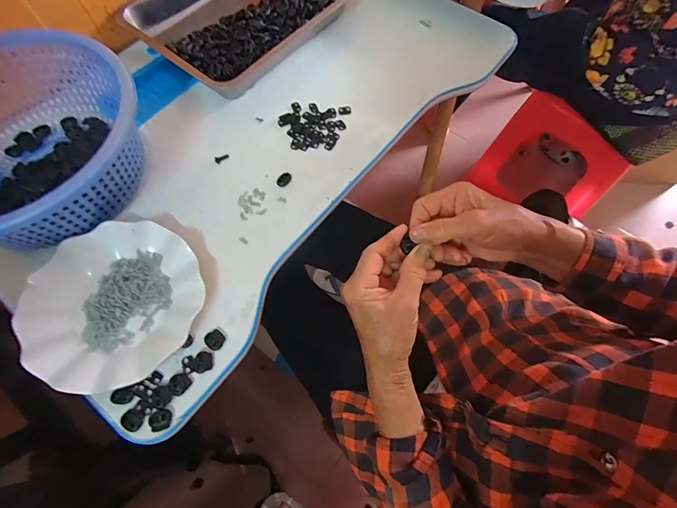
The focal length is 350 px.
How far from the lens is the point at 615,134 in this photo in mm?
710

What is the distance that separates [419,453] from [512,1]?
62.3 cm

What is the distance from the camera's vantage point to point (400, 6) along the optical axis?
1.969 feet

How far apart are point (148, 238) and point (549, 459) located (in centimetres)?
45.1

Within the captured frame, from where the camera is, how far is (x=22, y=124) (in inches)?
18.98

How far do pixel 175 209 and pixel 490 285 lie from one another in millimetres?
415

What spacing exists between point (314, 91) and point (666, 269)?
47.0cm

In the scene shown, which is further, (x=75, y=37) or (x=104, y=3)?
(x=104, y=3)

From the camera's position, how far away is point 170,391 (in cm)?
35.0

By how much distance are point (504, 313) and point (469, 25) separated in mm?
493

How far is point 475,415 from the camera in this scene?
1.051 feet

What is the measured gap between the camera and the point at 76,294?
15.65 inches

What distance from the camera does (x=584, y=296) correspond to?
0.37m

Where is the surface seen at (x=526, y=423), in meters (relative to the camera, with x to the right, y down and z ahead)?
(0.153, 0.138, 0.284)

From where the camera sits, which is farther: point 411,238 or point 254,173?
point 254,173

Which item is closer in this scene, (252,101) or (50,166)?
(50,166)

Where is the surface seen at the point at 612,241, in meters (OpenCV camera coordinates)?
(0.267, -0.012, 0.340)

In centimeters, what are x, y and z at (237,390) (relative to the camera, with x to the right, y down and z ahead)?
(-29.0, 39.0, 99.7)

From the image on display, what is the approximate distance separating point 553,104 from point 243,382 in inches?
41.88

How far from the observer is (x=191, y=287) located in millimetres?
385

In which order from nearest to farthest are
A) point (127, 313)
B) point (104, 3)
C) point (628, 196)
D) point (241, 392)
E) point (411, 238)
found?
point (411, 238), point (127, 313), point (104, 3), point (241, 392), point (628, 196)

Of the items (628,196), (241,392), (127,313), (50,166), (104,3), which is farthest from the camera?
(628,196)

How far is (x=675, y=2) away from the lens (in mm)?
540
